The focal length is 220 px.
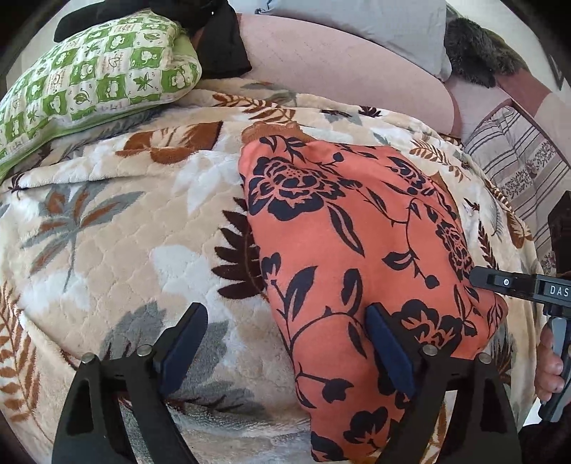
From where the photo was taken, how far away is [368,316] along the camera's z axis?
0.323ft

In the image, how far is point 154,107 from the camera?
9.74 inches

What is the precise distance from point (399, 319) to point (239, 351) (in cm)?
10.0

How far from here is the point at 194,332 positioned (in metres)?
0.09

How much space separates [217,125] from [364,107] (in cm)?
33.8

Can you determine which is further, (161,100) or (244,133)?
(161,100)

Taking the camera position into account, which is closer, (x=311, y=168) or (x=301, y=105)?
(x=311, y=168)

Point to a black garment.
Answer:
[217, 46]

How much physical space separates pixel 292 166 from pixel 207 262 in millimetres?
99

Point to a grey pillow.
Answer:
(375, 25)

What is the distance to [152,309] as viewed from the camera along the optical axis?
12.7 centimetres

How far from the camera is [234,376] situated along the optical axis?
118 mm

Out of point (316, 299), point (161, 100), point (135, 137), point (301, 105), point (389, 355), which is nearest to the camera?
point (389, 355)

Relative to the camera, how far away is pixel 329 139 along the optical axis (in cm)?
27.1

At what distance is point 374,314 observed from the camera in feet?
0.31

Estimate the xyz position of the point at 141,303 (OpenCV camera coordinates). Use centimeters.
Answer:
(-10.1, 4.1, 12.6)

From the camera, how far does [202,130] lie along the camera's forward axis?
0.725 feet

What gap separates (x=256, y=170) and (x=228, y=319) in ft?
0.37

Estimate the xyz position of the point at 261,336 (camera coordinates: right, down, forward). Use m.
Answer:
(-0.015, 0.061, 0.138)
